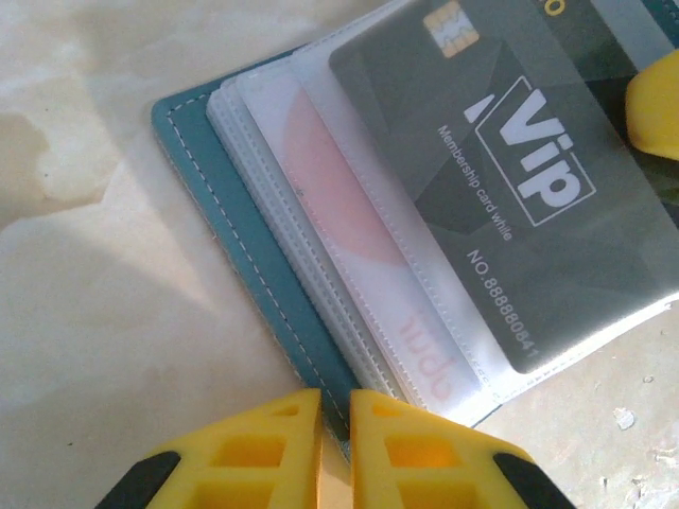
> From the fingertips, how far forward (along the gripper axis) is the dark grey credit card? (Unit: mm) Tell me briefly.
About 27 mm.
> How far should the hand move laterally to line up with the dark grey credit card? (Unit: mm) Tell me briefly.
33 mm to the right, more or less.
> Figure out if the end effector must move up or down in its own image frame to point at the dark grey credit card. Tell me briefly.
Move the hand up.
